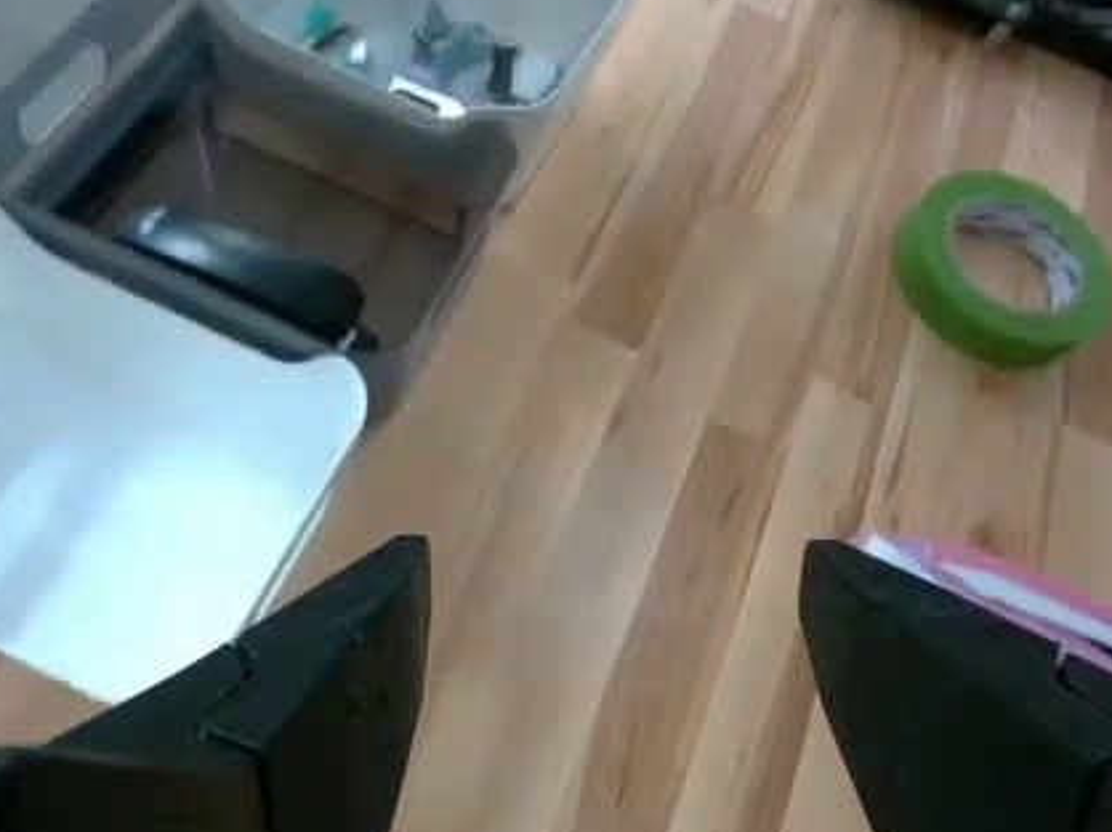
The green tape roll at (982, 200): how wide, in inches? Digits only. 4.6
how far away is the green tape roll at (982, 200) from the camera in this shot
Use inches. Digits only. 19.8
